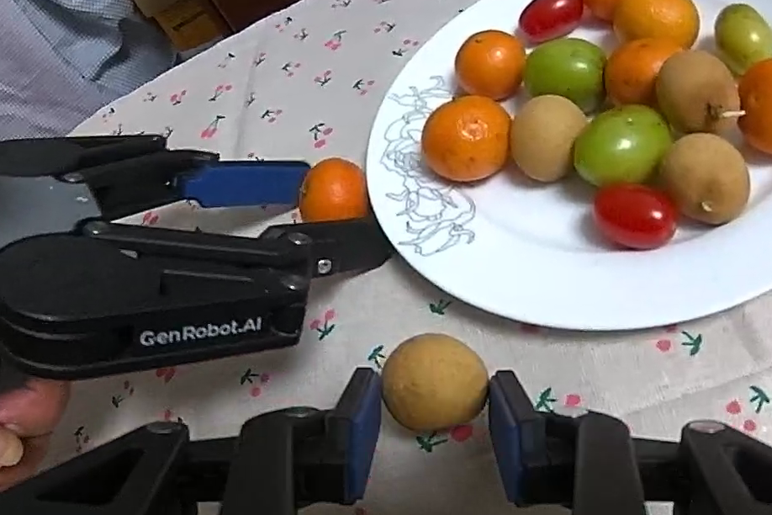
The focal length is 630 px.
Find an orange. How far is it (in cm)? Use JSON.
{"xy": [464, 135], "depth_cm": 21.2}
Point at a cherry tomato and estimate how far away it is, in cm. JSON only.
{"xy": [553, 14], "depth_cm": 25.6}
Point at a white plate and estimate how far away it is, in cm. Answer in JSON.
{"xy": [515, 246], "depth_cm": 20.1}
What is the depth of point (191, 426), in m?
0.22
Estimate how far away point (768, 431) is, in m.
0.14
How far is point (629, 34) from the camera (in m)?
0.22
